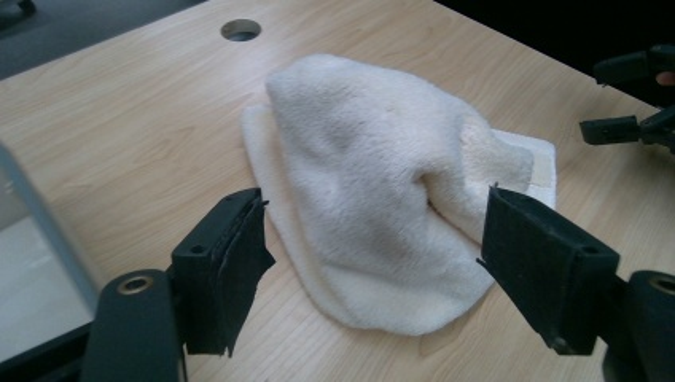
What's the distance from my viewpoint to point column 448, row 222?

about 18.7 cm

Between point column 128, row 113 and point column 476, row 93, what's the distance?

about 36.4 cm

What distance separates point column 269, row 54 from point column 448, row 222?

about 30.9 cm

